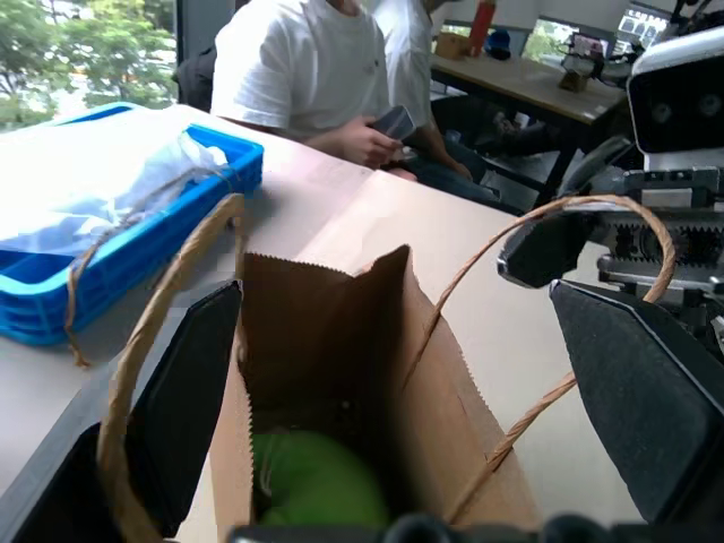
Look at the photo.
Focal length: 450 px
depth reading for point (309, 79) (inches): 33.0
distance from camera to point (92, 348) (inches): 12.5
point (208, 352) depth estimate (inches): 3.1
depth at point (682, 246) (inches): 6.0
d(point (682, 246), point (189, 332)) (inches): 6.5
